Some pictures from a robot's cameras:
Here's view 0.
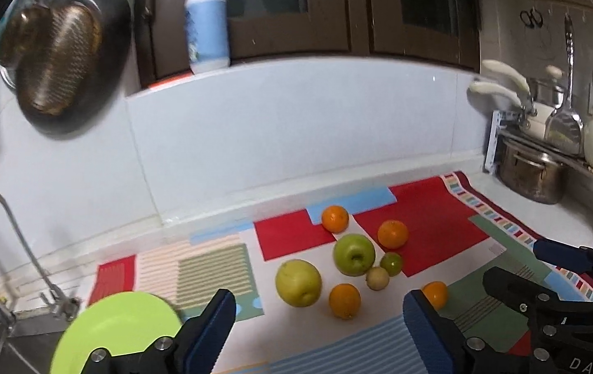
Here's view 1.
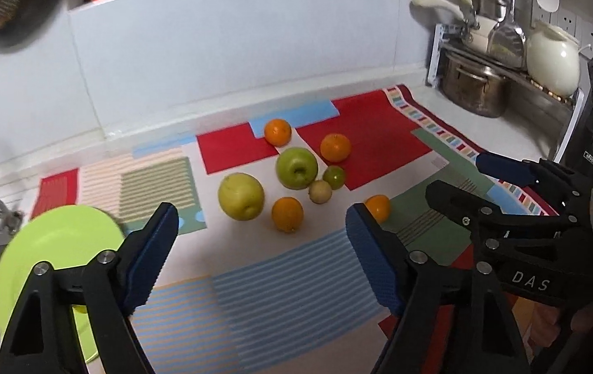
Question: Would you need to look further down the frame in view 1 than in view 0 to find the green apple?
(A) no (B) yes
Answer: (A)

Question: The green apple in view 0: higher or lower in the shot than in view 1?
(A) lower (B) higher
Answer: (A)

